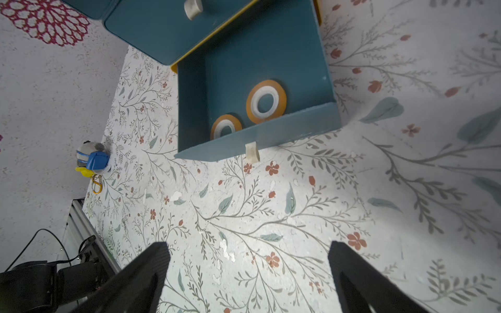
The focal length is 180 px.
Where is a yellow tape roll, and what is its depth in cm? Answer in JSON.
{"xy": [268, 87], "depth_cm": 22.6}
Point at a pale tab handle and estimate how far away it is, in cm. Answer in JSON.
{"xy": [251, 148], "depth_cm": 19.3}
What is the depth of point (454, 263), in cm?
12.8
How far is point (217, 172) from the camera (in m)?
0.266
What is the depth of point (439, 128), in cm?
14.3
